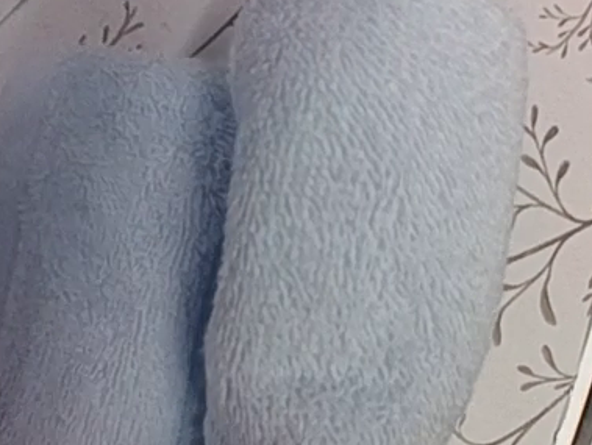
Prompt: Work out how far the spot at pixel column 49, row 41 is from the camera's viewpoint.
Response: 5.4 inches.

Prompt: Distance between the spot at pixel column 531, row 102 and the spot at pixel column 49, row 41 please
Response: 5.6 inches.

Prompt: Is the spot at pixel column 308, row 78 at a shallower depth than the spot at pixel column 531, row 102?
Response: Yep.

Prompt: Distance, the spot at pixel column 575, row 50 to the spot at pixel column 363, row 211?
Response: 4.8 inches.

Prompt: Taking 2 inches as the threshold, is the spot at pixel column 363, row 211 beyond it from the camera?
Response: Yep.

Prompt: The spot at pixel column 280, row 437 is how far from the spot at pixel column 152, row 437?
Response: 1.4 inches.

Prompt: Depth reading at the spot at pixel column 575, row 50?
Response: 6.0 inches.

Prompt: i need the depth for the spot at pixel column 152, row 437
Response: 3.8 inches.

